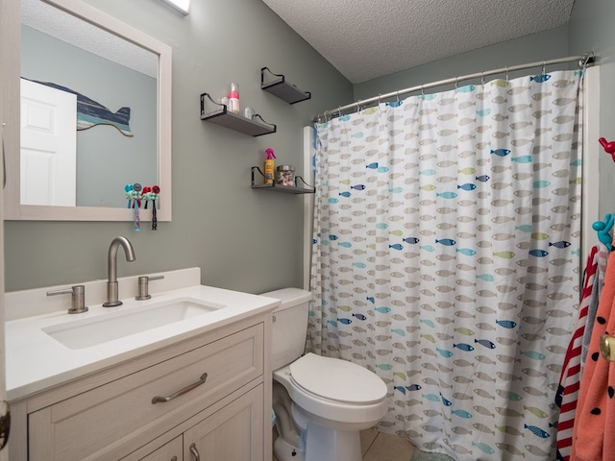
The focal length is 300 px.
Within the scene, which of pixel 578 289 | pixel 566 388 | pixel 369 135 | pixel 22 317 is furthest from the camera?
pixel 369 135

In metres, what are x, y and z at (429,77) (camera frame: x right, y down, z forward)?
(0.96, -1.21, 2.39)

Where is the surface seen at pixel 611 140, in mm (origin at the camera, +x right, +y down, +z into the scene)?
(1139, -336, 1133)

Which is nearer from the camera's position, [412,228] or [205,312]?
[205,312]

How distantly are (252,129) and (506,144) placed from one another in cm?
128

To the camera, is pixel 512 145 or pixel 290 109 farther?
pixel 290 109

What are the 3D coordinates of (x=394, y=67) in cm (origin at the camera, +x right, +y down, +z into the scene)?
(70, -132, 245)

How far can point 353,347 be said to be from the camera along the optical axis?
6.49ft

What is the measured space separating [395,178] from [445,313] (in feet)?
2.65

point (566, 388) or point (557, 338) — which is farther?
point (557, 338)

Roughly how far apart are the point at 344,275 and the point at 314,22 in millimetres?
1632

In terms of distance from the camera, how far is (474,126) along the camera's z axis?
60.9 inches

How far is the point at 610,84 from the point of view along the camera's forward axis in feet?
3.75

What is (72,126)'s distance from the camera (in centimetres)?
104

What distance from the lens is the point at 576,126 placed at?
1.40 meters

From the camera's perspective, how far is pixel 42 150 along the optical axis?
97 centimetres

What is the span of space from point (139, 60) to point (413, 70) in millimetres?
2068

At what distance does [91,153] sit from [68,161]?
8 centimetres

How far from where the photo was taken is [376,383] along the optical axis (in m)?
1.40

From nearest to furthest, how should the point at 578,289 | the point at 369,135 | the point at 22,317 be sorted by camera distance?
the point at 22,317
the point at 578,289
the point at 369,135

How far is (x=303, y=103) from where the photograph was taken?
6.94ft

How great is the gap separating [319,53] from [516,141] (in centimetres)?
151

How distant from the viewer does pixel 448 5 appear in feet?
5.79
